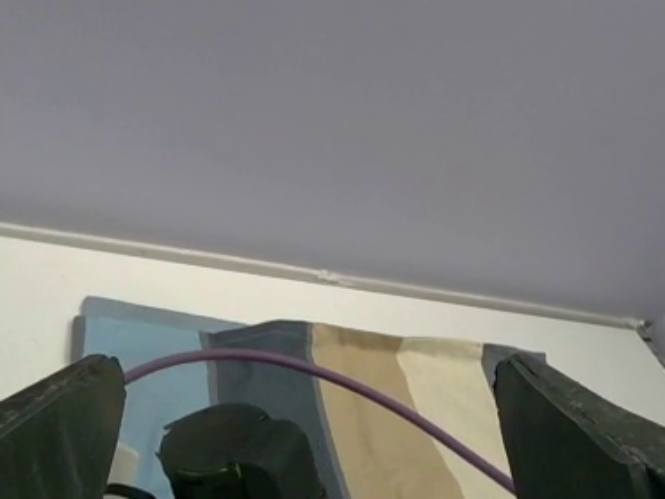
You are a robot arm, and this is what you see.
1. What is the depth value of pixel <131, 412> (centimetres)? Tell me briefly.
The estimated depth of pixel <131, 412> from the camera is 56 centimetres.
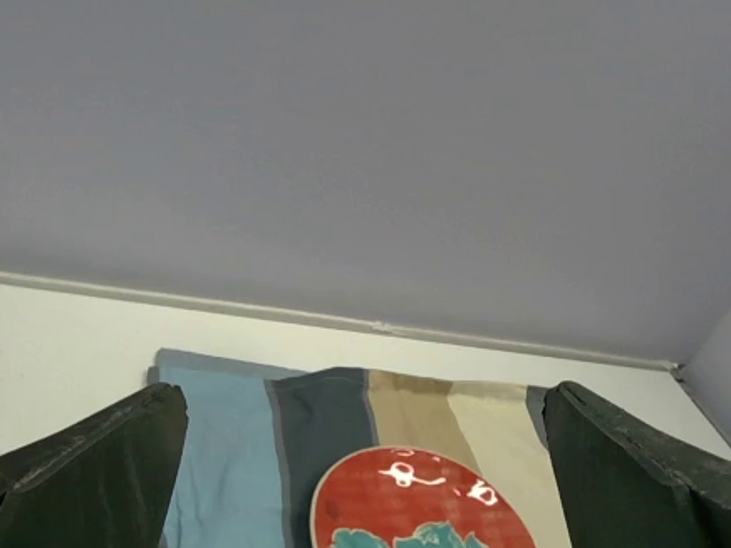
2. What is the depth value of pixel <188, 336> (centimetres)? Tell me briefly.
The estimated depth of pixel <188, 336> from the camera is 71 centimetres.
